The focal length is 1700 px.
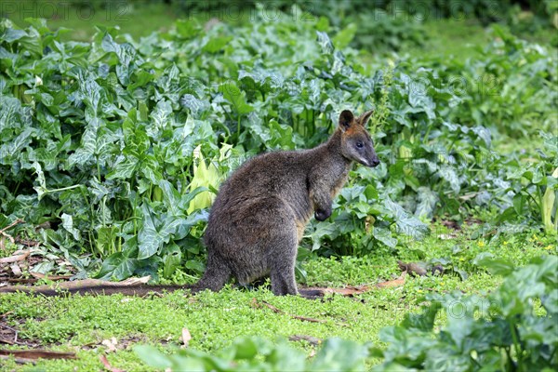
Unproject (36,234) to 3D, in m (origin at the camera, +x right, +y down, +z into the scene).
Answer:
(-2.00, 0.40, 14.04)

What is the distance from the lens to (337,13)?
2906 cm

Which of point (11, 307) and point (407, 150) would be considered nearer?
point (11, 307)

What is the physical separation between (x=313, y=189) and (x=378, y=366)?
561cm

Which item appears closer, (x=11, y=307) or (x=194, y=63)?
(x=11, y=307)

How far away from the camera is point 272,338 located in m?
10.6

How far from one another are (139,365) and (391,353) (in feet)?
7.05

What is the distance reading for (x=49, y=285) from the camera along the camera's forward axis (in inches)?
483

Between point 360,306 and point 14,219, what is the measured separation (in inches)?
130

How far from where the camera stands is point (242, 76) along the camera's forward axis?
53.4ft

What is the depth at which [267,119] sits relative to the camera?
16062mm

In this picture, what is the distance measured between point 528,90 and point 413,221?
6.91 metres

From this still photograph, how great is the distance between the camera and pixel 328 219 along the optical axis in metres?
14.5

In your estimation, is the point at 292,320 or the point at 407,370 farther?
the point at 292,320

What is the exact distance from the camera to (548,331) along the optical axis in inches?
312

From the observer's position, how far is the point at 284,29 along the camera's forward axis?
23.0m

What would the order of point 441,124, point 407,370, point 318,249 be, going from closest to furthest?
point 407,370
point 318,249
point 441,124

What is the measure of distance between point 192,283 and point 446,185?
4.57 metres

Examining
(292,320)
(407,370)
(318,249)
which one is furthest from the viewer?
(318,249)

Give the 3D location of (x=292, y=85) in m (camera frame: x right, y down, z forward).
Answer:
(0.13, -0.99, 16.64)

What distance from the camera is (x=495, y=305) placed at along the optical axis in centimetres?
891

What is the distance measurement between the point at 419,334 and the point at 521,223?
6.74 metres

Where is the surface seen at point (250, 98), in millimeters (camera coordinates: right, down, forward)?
(-277, -859, 16625)
